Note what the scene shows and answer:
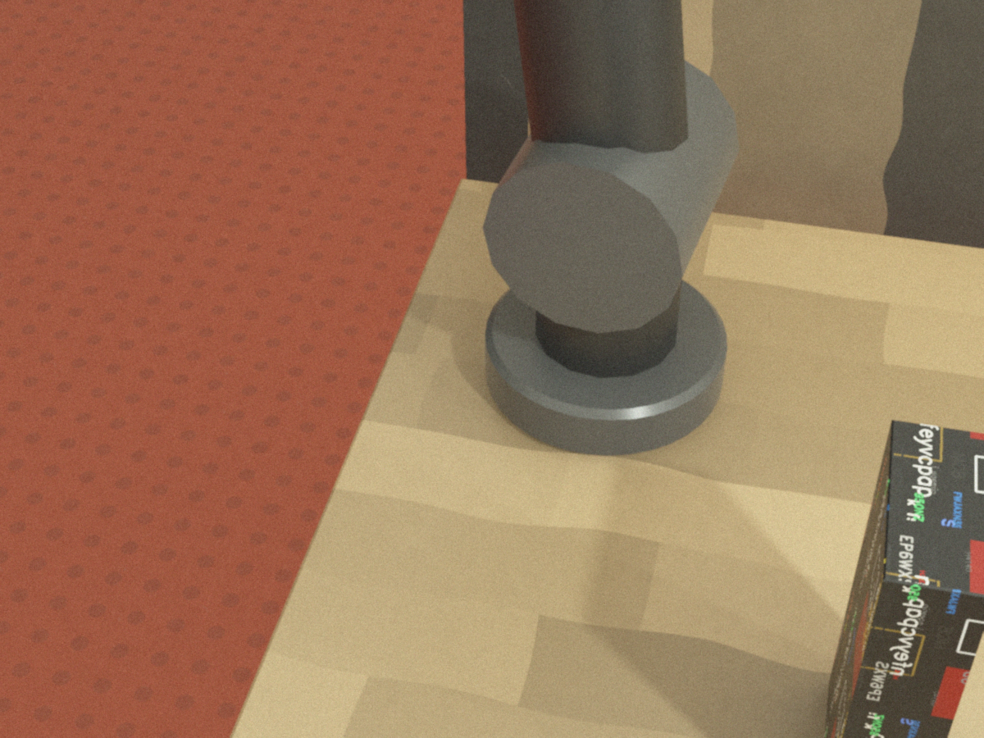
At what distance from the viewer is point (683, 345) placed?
0.869 meters

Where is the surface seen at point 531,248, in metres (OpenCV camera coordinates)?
(0.020, -0.060, 0.784)

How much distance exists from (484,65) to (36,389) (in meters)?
1.290

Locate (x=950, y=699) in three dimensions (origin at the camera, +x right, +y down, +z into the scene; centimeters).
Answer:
(17.6, 12.7, 60.2)

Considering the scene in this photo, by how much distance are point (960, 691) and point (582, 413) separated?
0.942 feet

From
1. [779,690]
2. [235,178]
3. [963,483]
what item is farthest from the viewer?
[235,178]

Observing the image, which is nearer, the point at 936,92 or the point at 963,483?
the point at 963,483

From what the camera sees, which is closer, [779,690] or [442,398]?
[779,690]

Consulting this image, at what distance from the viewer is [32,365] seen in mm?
2187

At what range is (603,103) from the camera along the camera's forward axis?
0.734 meters

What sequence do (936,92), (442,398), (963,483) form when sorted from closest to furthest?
(963,483) < (442,398) < (936,92)

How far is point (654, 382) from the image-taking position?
2.779 ft

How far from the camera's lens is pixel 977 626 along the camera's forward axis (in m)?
0.571

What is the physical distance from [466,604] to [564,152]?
0.228 meters

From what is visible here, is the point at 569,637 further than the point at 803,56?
No

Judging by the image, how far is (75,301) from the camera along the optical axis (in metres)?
2.288

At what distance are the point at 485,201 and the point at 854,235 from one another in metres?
0.238

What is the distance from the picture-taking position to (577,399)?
32.98 inches

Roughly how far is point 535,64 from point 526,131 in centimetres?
33.4

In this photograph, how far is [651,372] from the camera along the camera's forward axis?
853mm

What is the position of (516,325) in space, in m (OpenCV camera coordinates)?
(0.014, -0.025, 0.882)

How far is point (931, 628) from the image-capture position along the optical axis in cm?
57.7

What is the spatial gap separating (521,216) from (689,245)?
3.29 inches
